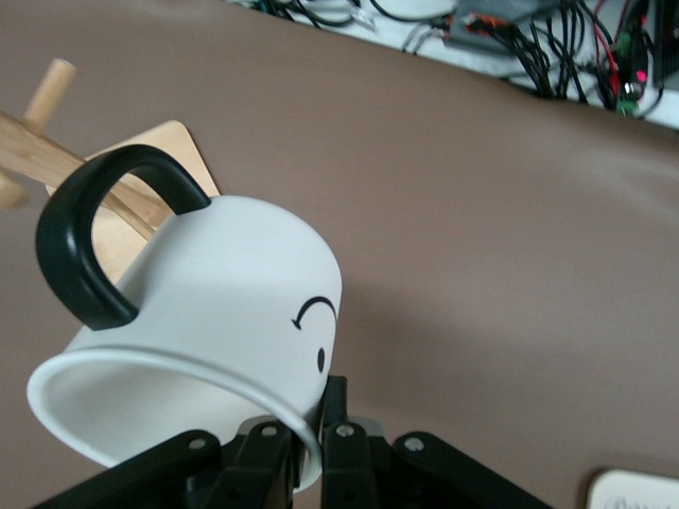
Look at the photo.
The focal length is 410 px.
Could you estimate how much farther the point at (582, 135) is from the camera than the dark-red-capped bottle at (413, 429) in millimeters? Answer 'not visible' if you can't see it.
not visible
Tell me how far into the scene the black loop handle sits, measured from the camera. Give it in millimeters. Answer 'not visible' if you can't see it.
It's 97 millimetres away.
